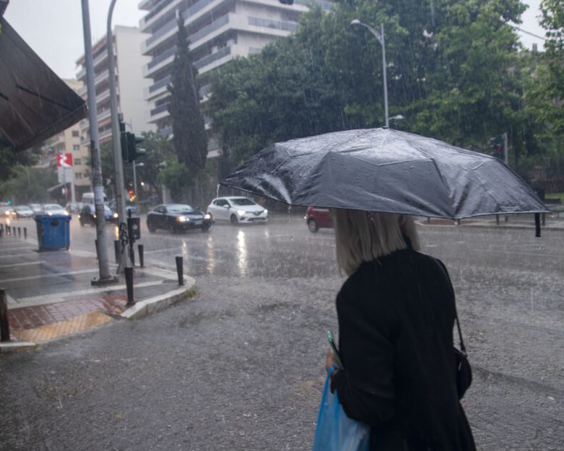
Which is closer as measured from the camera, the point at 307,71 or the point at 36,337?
the point at 36,337

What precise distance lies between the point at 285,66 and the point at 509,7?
14404 millimetres

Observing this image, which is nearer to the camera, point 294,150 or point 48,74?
point 294,150

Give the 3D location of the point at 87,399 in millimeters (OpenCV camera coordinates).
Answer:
(-1774, 1591, 4603)

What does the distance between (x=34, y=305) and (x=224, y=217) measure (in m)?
19.5

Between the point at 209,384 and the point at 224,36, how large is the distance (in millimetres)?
55751

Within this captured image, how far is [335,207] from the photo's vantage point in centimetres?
187

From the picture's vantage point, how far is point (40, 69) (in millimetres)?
9472

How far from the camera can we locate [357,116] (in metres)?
33.2

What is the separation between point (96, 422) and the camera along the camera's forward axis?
4.13 metres

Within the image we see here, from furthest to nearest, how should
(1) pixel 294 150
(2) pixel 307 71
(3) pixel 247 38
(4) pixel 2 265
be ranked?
1. (3) pixel 247 38
2. (2) pixel 307 71
3. (4) pixel 2 265
4. (1) pixel 294 150

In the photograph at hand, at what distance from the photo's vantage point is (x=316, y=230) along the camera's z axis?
69.9ft

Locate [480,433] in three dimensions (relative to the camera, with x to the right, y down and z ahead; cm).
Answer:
(147, 153, 372)

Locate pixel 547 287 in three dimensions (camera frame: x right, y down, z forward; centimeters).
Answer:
(451, 106, 855)

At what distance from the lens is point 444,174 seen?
6.66ft

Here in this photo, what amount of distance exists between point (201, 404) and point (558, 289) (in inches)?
263

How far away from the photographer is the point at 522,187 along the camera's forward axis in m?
2.19

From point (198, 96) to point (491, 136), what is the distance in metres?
27.5

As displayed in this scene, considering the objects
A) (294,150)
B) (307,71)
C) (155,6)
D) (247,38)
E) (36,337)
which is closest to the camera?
(294,150)

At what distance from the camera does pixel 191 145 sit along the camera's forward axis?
149 ft

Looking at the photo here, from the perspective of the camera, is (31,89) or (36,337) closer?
(36,337)

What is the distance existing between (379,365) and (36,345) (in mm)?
5883

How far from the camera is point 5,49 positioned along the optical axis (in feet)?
30.5
